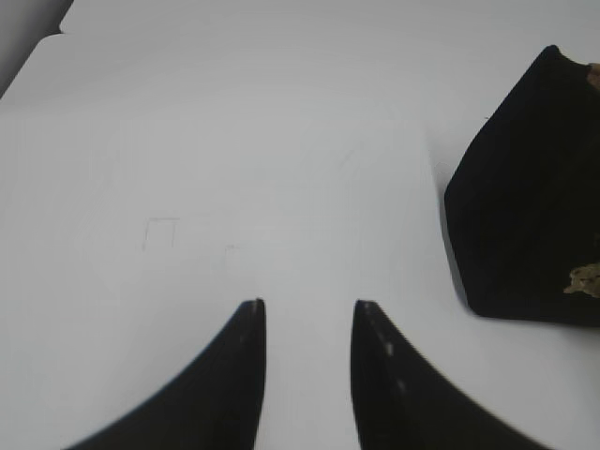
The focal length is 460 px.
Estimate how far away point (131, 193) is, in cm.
40.4
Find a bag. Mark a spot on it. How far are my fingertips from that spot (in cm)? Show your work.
Where the fingertips would meet: at (310, 336), depth ≈ 12.0 cm
Bag: at (525, 216), depth ≈ 31.5 cm
Forward = object depth - fingertip depth = 31.5 - 12.0 = 19.5 cm
Right of the fingertips ≈ 14.9 cm
Down from the fingertips ≈ -3.0 cm
Straight-line distance = √(forward² + right² + down²) = √(19.5² + 14.9² + (-3.0)²) = 24.7 cm
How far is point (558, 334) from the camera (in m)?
0.35
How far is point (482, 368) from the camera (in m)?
0.33
